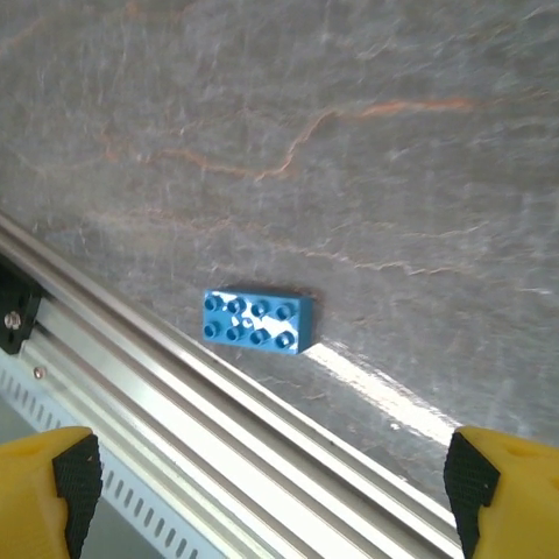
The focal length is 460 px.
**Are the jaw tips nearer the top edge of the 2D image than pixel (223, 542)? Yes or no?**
Yes.

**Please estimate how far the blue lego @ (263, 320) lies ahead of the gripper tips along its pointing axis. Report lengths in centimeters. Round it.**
16

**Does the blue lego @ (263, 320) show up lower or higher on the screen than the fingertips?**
Higher.

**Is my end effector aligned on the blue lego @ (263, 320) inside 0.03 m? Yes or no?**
No.

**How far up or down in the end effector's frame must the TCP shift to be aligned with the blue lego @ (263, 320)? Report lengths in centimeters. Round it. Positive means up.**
-7

